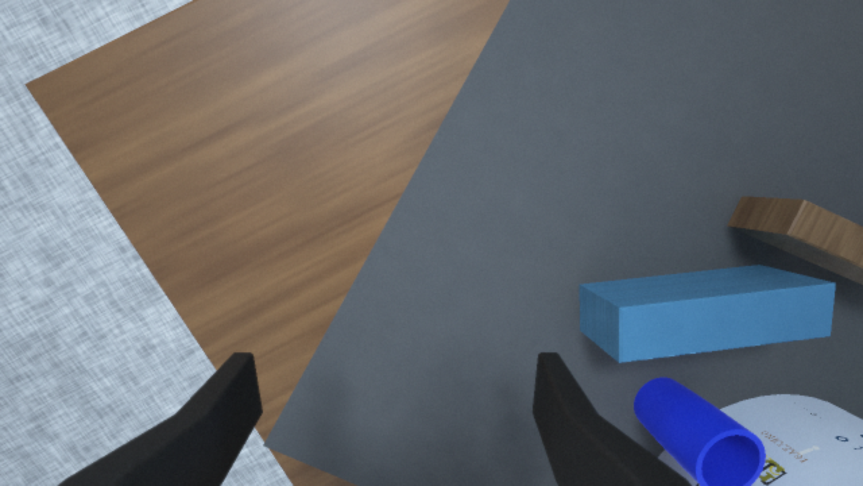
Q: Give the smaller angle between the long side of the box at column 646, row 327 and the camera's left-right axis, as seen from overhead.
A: 5 degrees
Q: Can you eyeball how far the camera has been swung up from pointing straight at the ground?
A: 11 degrees
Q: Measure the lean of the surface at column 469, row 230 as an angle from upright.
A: 90 degrees
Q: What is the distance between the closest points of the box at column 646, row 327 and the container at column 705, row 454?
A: 3.1 cm
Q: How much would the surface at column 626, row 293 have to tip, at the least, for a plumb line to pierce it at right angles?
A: 90 degrees
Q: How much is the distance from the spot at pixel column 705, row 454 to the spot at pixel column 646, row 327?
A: 8.4 cm
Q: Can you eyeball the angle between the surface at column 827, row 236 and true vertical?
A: 90 degrees
